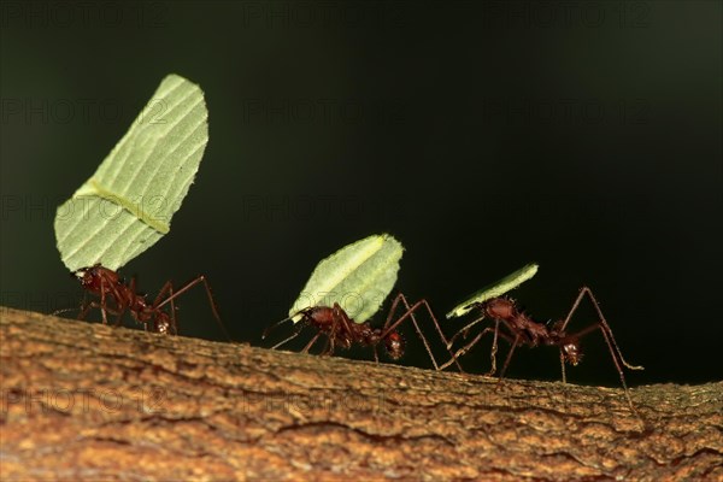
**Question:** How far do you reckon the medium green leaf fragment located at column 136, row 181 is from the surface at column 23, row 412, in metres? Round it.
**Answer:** 0.02 metres

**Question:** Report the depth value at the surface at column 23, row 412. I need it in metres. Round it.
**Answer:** 0.10 metres

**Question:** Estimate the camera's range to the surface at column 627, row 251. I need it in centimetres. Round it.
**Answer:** 16 centimetres

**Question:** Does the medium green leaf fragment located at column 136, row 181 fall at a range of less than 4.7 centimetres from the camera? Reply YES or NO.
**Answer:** NO

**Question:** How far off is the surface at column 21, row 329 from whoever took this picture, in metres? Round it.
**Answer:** 0.10 metres

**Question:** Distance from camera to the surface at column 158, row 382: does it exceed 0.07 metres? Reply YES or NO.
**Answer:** YES

